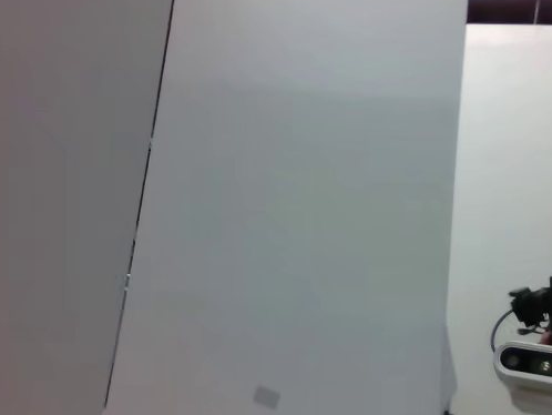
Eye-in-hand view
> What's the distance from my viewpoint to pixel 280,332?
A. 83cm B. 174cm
A. 83cm
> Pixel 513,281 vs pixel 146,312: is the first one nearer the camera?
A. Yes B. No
B. No
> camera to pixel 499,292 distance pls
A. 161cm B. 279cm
B. 279cm
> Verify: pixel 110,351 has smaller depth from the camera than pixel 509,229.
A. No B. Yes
B. Yes
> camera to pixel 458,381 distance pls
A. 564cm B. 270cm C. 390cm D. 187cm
B. 270cm
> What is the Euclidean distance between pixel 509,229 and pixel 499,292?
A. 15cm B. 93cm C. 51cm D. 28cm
D. 28cm
